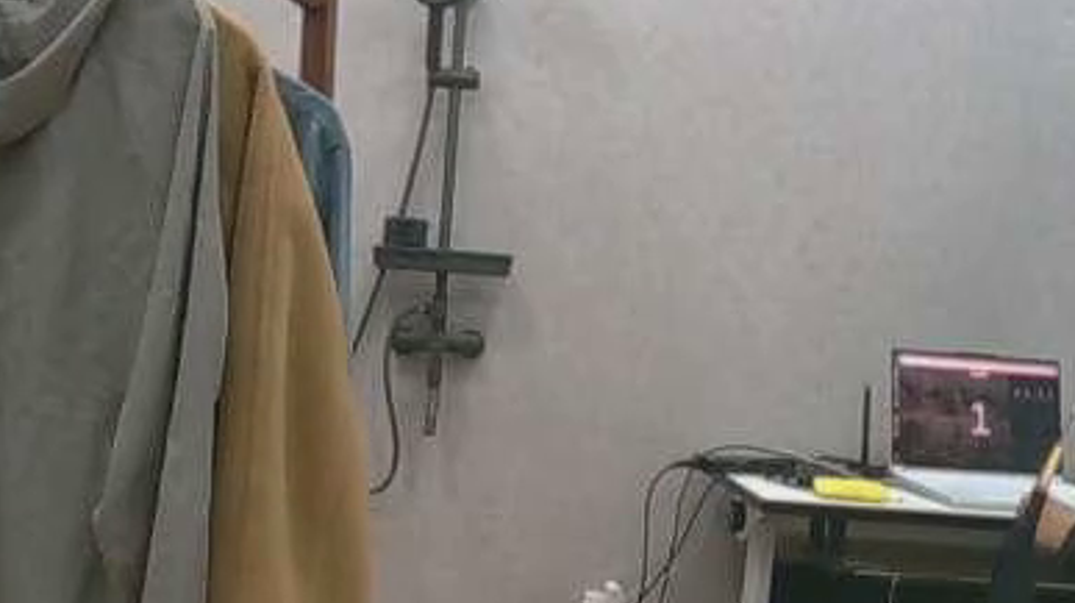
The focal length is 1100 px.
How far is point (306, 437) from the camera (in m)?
0.864
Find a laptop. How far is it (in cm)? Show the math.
Pixel: (976, 418)
Edges: (892, 427), (1058, 435)
Size in the image = √((1058 − 892)² + (435 − 427)²) = 166 px
Actual size ≈ 33.2 cm
Distance from the camera = focal length × actual size / size in the image = 1100 × 33.2 / 166 = 220.0 cm
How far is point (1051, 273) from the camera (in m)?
2.261
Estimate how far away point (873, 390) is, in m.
2.294
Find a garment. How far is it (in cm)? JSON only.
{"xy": [76, 259], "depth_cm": 78.3}
